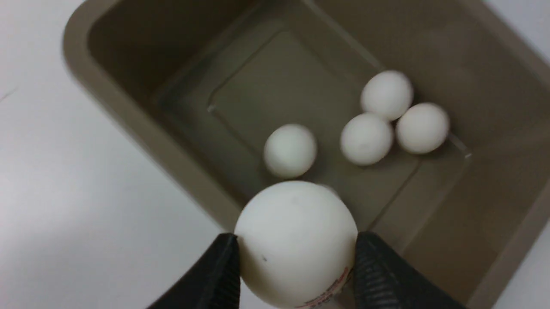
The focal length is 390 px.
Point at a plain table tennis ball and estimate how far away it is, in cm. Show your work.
Pixel: (424, 123)
Edges: (403, 148), (442, 109)
Apparent size = sqrt((442 - 403)^2 + (148 - 109)^2) = 55 px
Real size ≈ 4.4 cm
Distance = focal length * real size / apparent size = 390 * 4.4 / 55 = 31.2 cm
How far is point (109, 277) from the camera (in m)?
0.284
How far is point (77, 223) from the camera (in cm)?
28.9
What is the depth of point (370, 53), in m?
0.356
